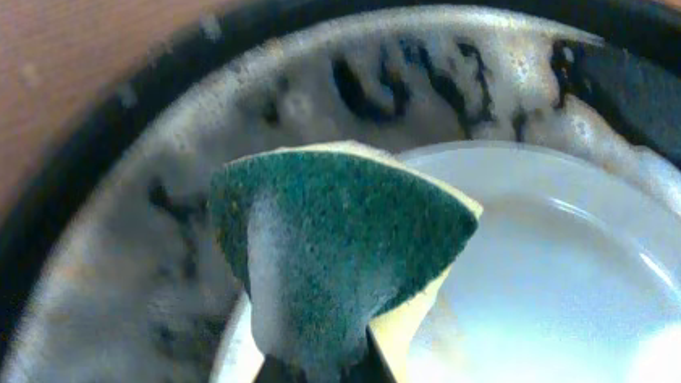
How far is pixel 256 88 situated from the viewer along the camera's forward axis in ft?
0.67

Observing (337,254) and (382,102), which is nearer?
(337,254)

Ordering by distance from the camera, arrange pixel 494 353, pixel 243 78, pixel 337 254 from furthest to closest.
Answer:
pixel 243 78 → pixel 494 353 → pixel 337 254

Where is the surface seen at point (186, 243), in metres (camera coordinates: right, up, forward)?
(-0.053, -0.018, 0.180)

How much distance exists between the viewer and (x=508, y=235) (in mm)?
197

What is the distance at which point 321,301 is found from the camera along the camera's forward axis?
82 millimetres

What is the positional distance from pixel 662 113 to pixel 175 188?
8.00 inches

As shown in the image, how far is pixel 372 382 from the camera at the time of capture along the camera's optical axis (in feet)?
0.25

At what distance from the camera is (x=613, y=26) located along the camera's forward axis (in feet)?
0.75

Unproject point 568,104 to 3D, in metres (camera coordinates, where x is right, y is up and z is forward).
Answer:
(0.096, 0.037, 0.221)

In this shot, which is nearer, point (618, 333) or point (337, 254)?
point (337, 254)

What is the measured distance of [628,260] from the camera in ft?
0.66

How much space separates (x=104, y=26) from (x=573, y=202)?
0.659 ft

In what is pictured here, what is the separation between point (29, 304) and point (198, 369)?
56mm

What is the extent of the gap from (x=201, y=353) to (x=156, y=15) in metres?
0.14

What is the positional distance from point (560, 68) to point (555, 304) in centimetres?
10.2

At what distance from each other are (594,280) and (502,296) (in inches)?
1.45

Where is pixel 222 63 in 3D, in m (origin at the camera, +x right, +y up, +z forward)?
(-0.045, 0.049, 0.198)

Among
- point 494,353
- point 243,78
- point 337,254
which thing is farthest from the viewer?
point 243,78

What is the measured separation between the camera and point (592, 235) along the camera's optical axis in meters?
0.20

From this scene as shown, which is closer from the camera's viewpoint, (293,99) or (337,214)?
(337,214)

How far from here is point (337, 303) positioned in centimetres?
8.2

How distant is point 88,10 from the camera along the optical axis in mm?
212
